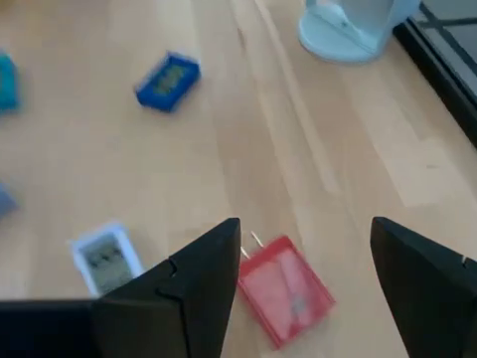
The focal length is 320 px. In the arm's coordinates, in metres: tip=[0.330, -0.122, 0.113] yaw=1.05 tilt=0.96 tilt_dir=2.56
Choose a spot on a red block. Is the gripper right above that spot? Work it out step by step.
Red block: at (282, 288)
Where the gripper would land: (282, 304)
Gap right in the picture ≈ 0.000 m
Gap up in the picture ≈ 0.009 m
Picture right, in the arm's axes = (cos(yaw), sin(yaw)) = (cos(1.05), sin(1.05)) = (0.498, 0.867)
Picture up, in the arm's axes = (-sin(yaw), cos(yaw)) = (-0.867, 0.498)
Move = gap right * picture right + gap up * picture up = 0.000 * (0.498, 0.867) + 0.009 * (-0.867, 0.498) = (-0.008, 0.004) m
Target = tip + move = (0.330, -0.122) + (-0.008, 0.004) = (0.322, -0.118) m
Length of the move = sqrt((-0.008)^2 + 0.004^2) = 0.009 m
Lined up (within 0.02 m)? 0.009 < 0.02, so yes
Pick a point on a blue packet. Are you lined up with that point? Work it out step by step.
Blue packet: at (169, 81)
Where the gripper would land: (282, 304)
Gap right in the picture ≈ -0.106 m
Gap up in the picture ≈ 0.201 m
Picture right, in the arm's axes = (cos(yaw), sin(yaw)) = (cos(1.05), sin(1.05)) = (0.498, 0.867)
Picture up, in the arm's axes = (-sin(yaw), cos(yaw)) = (-0.867, 0.498)
Move = gap right * picture right + gap up * picture up = -0.106 * (0.498, 0.867) + 0.201 * (-0.867, 0.498) = (-0.227, 0.008) m
Target = tip + move = (0.330, -0.122) + (-0.227, 0.008) = (0.103, -0.114) m
Length of the move = sqrt((-0.227)^2 + 0.008^2) = 0.227 m
Lined up (within 0.02 m)? 0.227 >= 0.02, so no
